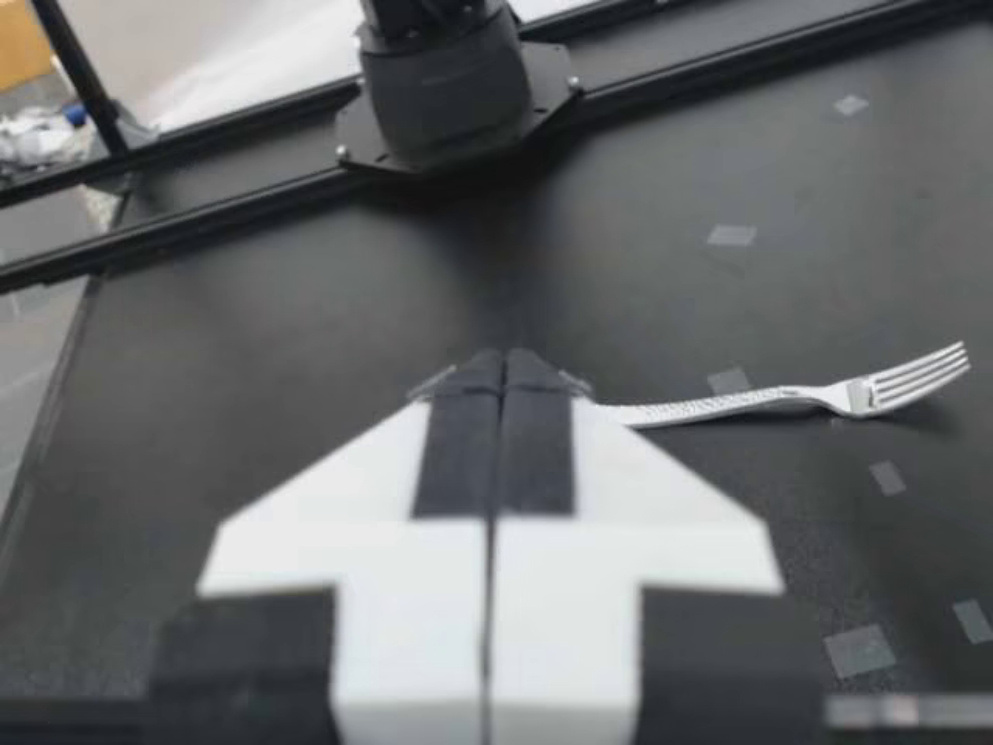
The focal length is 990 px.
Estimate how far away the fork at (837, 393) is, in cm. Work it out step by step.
Real size ≈ 15.6 cm
Opposite edges: (643, 428), (968, 370)
Size in pixels = √((968 − 643)² + (428 − 370)²) = 330 px
Distance = focal length × real size ÷ size in pixels = 990 × 15.6 ÷ 330 = 46.8 cm
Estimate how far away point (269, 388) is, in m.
0.617
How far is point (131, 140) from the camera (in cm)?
92.7
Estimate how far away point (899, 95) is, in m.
0.690
